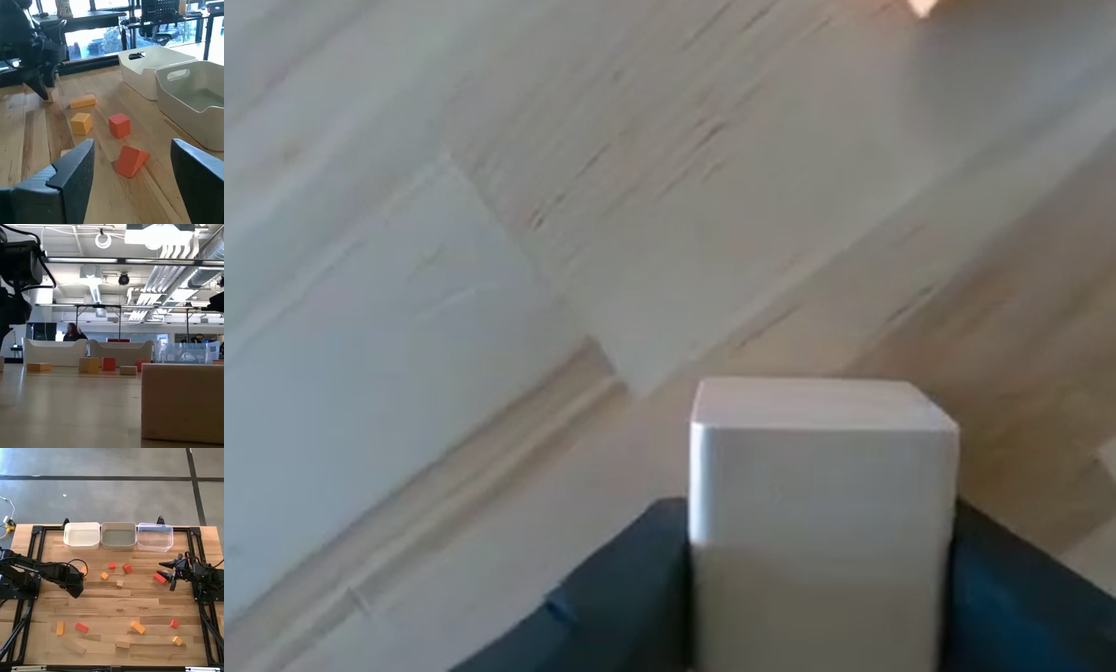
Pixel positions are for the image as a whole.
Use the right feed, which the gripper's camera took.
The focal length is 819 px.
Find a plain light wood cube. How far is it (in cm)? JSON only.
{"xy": [821, 531], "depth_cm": 8.8}
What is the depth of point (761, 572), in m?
0.089
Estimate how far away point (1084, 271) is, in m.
0.111
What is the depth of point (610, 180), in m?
0.111
